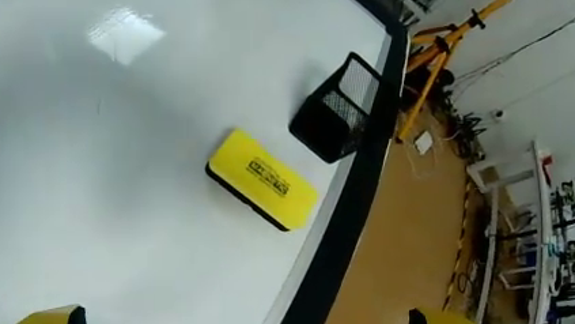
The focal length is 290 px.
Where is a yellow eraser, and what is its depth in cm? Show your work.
Location: (242, 165)
Opposite edges: (220, 147), (308, 218)
Span in the image = sqrt((308 - 220)^2 + (218 - 147)^2) = 113 px
Real span: about 11.0 cm
Distance from the camera = focal length * real span / span in the image = 290 * 11.0 / 113 = 28.2 cm
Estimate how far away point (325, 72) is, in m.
0.385
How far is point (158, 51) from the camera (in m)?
0.296
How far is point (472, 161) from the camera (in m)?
2.035
